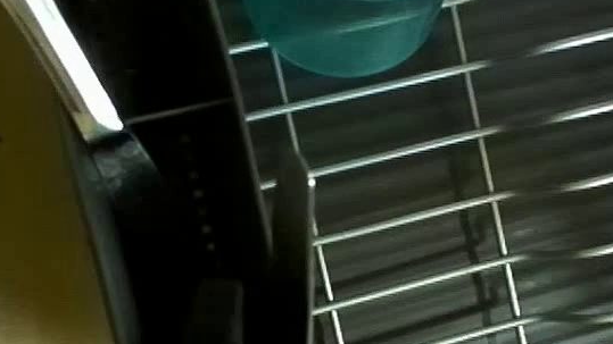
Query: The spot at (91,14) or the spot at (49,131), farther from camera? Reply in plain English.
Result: Looks like the spot at (49,131).
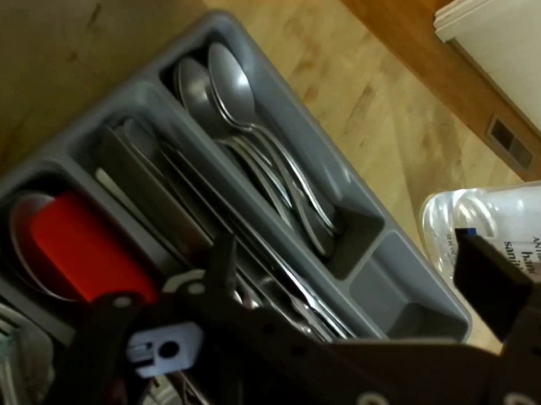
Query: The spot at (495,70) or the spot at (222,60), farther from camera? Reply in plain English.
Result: Looks like the spot at (495,70).
